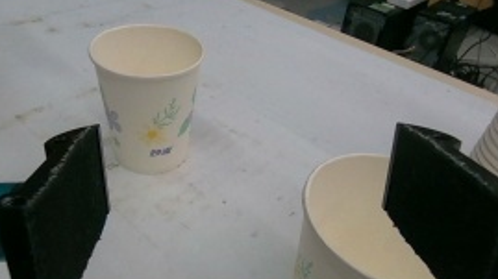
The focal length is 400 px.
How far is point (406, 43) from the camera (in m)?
1.646
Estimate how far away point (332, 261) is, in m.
0.142
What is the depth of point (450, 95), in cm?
40.3
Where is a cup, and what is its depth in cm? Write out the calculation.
Location: (145, 56)
Opposite edges: (146, 24), (146, 172)
Size in pixels = 172 − 24 = 148 px
Actual size ≈ 9.9 cm
Depth = focal length × actual size ÷ size in pixels = 400 × 9.9 ÷ 148 = 26.8 cm
